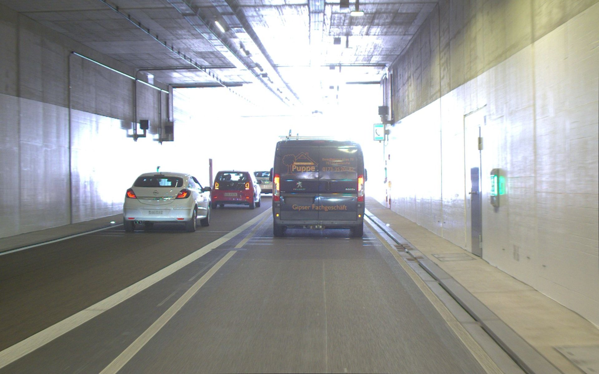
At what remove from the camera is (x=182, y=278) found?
15255 millimetres

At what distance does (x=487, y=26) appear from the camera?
1760 cm

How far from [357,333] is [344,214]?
1256 cm

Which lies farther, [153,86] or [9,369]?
[153,86]

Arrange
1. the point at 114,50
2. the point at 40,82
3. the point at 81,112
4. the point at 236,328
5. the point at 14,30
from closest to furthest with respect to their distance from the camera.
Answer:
the point at 236,328
the point at 14,30
the point at 40,82
the point at 81,112
the point at 114,50

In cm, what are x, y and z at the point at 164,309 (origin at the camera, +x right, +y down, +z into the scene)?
(-148, 140, 1192)

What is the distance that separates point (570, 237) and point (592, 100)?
1819mm

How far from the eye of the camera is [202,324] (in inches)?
428

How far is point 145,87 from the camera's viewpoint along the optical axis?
37041 millimetres

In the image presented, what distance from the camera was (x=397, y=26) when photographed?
87.8 feet

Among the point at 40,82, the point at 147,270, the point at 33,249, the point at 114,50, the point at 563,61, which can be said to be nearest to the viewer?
the point at 563,61

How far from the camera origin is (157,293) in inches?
525

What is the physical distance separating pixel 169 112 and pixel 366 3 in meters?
19.9

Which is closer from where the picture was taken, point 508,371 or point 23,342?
point 508,371

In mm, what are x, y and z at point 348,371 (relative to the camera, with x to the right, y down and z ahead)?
(401, 1463, 8362)

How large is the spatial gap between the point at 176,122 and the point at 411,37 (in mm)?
16357

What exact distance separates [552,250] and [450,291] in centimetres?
172

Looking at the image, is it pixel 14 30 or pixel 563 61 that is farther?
pixel 14 30

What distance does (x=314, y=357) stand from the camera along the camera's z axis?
9017 mm

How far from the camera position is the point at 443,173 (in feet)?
80.6

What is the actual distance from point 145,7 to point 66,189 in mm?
5732

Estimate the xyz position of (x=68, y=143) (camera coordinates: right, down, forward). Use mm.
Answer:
(-5749, -985, 26788)

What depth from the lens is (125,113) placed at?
33603mm
